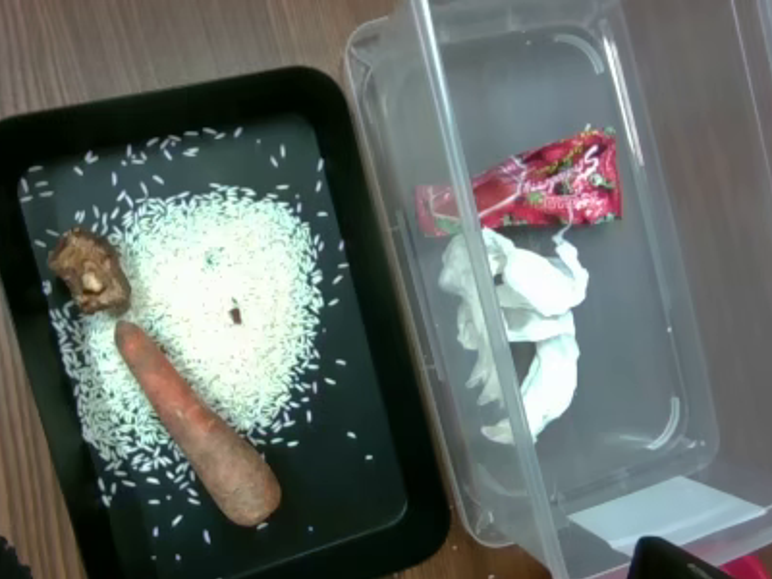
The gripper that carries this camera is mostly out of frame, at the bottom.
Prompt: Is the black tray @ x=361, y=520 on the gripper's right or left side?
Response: Right.

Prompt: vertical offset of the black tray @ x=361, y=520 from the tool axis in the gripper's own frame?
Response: Down 183 millimetres.

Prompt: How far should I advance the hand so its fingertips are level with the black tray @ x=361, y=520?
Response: 219 millimetres.

